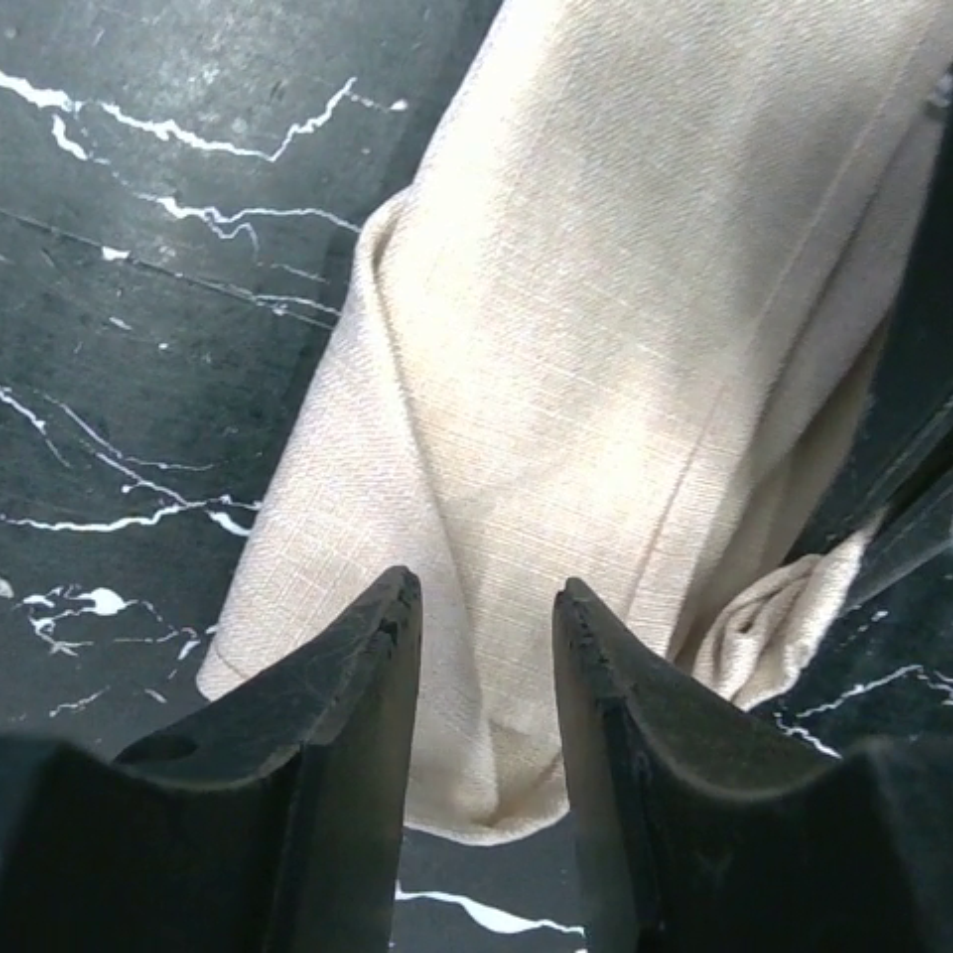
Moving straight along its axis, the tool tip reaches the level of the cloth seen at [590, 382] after 44 millimeters.
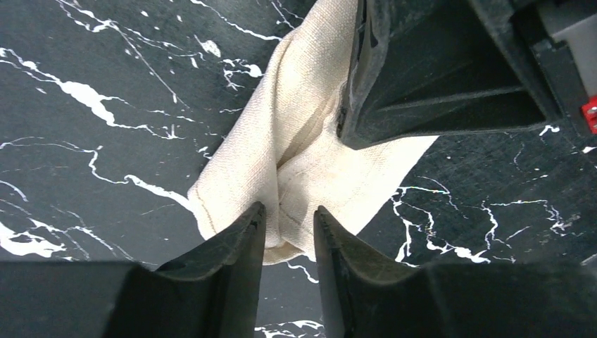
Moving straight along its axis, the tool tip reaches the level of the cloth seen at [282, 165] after 21 millimeters.
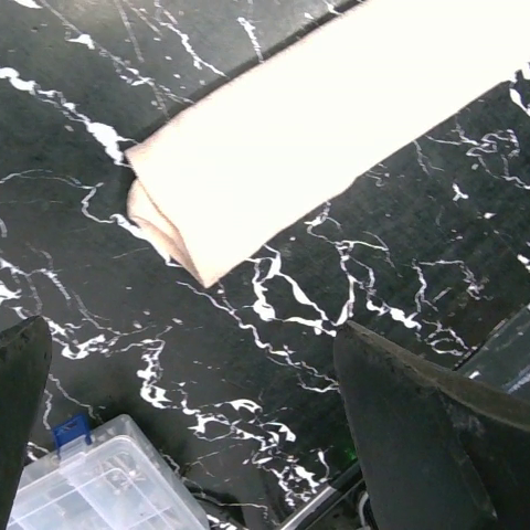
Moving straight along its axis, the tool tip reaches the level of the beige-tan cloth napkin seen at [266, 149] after 146 millimeters.
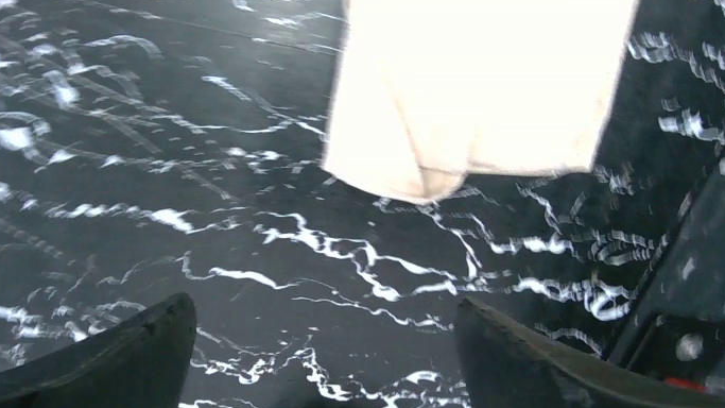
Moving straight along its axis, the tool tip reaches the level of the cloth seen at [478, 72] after 164 millimeters.
